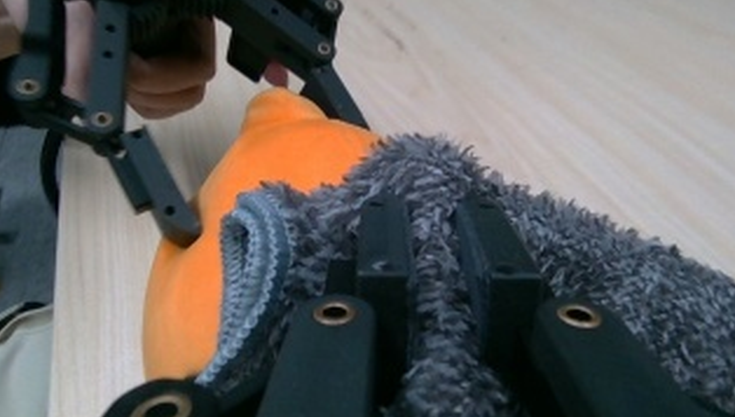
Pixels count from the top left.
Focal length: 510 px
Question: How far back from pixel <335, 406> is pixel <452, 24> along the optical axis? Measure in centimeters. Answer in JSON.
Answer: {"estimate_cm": 39.0}

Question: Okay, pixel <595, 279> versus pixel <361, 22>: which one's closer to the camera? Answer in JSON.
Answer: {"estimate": "pixel <595, 279>"}

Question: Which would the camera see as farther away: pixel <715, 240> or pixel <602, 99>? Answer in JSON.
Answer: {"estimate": "pixel <602, 99>"}

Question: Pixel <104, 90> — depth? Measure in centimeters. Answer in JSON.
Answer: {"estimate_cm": 16.4}

